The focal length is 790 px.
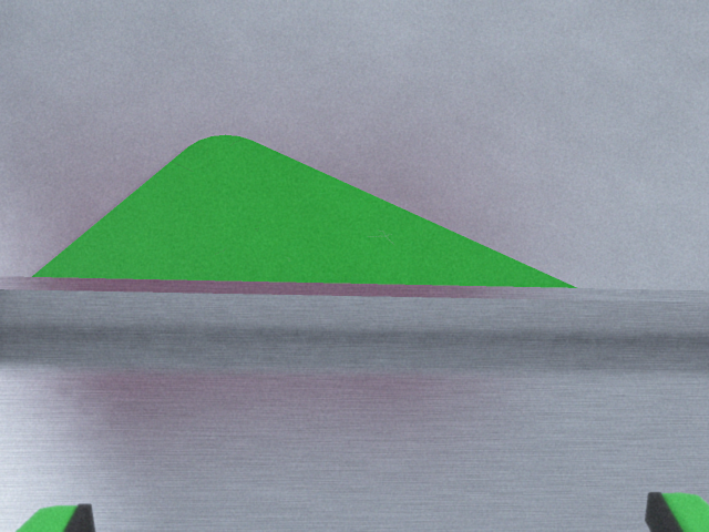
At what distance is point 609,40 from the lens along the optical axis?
0.36 m

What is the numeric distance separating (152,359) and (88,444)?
1.14 inches

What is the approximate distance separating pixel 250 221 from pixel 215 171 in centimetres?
2.8

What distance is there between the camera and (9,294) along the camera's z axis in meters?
0.21

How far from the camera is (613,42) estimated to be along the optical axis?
0.36 meters

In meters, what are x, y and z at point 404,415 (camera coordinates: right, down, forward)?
(0.014, 0.041, 0.214)

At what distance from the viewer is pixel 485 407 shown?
0.22 m

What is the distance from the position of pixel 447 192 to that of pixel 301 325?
0.285 ft

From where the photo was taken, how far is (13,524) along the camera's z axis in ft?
0.62

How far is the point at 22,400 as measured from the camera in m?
0.21

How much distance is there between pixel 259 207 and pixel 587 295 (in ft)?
0.37

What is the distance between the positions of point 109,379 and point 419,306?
0.286 ft

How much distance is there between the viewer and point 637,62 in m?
0.35

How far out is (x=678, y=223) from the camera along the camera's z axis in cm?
28.1

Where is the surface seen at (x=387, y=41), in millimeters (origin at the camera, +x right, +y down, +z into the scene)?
(14, -99, 346)

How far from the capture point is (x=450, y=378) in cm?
22.3

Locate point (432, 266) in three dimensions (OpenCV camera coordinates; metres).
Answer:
(0.025, 0.000, 0.255)
